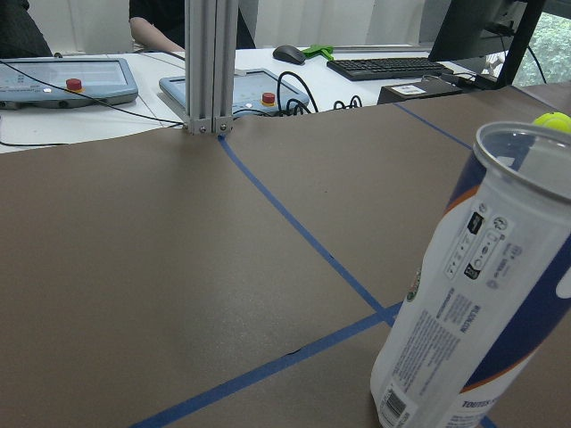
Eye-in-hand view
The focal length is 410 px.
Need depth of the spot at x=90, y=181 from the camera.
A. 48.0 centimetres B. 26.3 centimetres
A
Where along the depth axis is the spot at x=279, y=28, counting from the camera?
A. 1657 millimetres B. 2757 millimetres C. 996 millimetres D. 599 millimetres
B
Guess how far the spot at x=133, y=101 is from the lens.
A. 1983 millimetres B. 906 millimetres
B
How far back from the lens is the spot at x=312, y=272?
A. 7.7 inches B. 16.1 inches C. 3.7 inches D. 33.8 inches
B
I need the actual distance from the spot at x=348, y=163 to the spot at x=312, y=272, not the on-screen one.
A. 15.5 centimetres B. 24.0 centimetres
B
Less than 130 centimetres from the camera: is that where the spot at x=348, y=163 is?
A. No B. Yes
B
